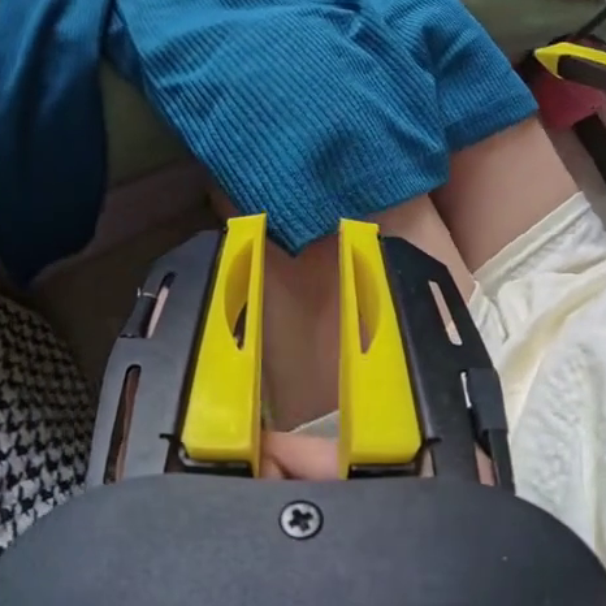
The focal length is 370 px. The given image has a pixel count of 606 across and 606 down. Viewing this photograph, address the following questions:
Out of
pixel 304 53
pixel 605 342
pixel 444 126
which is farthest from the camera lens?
pixel 444 126

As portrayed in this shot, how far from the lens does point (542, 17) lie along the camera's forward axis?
544 mm

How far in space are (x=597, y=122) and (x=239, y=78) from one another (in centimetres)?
177.3

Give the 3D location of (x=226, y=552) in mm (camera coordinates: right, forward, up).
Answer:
(-11, 49, -38)

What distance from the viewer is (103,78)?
0.254m

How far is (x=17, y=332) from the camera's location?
0.433m

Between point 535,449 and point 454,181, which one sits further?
point 454,181

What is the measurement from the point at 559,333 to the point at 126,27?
426mm

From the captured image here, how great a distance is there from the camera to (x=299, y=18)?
0.236 m

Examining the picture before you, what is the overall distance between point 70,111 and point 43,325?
1.382 feet

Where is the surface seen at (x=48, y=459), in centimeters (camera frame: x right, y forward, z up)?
(-30.4, 36.5, -20.2)

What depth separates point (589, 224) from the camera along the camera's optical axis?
292mm

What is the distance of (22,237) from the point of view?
0.982 ft

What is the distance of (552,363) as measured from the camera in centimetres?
20.9

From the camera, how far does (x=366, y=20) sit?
24.0cm

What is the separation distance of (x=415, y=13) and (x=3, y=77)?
0.376m

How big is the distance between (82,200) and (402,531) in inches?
15.08

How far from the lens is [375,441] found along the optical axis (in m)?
0.070

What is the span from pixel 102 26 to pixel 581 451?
0.473m

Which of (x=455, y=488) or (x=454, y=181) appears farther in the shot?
(x=454, y=181)

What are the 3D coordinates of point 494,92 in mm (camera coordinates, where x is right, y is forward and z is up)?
(180, 273, 188)

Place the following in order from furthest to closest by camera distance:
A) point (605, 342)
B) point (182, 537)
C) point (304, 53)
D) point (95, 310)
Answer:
point (95, 310) > point (304, 53) > point (605, 342) > point (182, 537)
